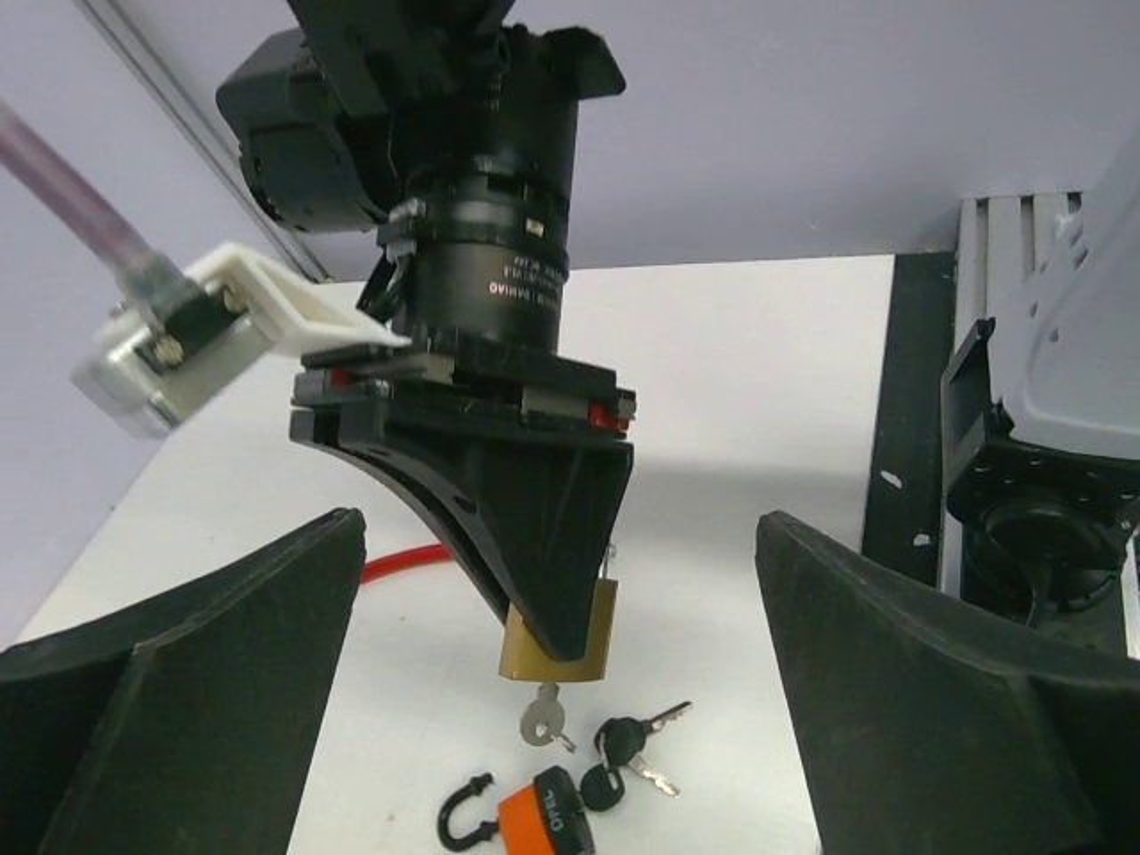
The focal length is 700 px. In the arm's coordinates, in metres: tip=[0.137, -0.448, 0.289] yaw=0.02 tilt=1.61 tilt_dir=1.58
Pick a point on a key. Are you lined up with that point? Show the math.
Key: pixel (544, 716)
Where the gripper would land if it went straight down: (734, 825)
Gap right in the picture ≈ -0.047 m
Gap up in the picture ≈ 0.007 m
Picture right, in the arm's axes = (cos(yaw), sin(yaw)) = (cos(0.02), sin(0.02)) = (1.000, 0.020)
Picture up, in the arm's axes = (-sin(yaw), cos(yaw)) = (-0.020, 1.000)
Move = gap right * picture right + gap up * picture up = -0.047 * (1.000, 0.020) + 0.007 * (-0.020, 1.000) = (-0.047, 0.006) m
Goal = tip + move = (0.137, -0.448) + (-0.047, 0.006) = (0.090, -0.442) m
Length of the move = sqrt((-0.047)^2 + 0.006^2) = 0.047 m
Lined up (within 0.02 m)? 0.047 >= 0.02, so no
